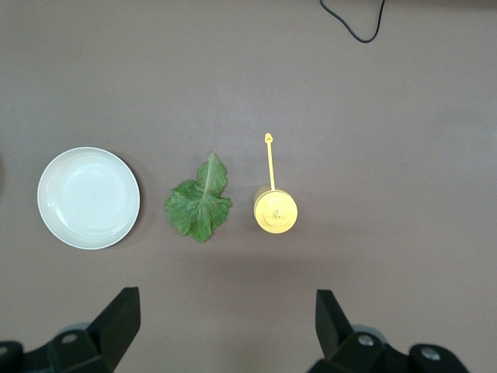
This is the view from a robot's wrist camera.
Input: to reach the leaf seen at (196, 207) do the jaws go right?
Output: No.
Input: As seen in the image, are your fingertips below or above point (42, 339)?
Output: Above.
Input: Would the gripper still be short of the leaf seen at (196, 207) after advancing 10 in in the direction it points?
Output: Yes.
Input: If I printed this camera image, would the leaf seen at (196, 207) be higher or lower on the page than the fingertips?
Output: Higher.
